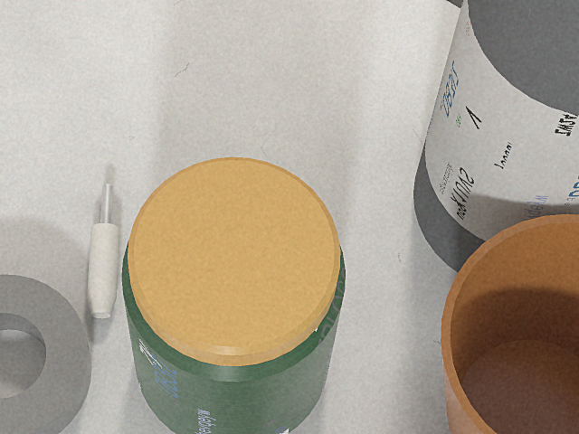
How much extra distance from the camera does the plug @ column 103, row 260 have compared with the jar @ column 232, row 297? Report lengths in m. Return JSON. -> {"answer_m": 0.111}
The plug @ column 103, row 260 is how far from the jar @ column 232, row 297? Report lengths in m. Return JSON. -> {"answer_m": 0.122}
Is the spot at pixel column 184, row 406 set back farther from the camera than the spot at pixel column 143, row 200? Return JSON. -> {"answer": false}
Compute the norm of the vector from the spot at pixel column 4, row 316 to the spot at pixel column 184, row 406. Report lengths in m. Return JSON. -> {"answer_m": 0.087}
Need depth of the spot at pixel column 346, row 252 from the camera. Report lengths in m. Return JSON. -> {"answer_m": 0.619}
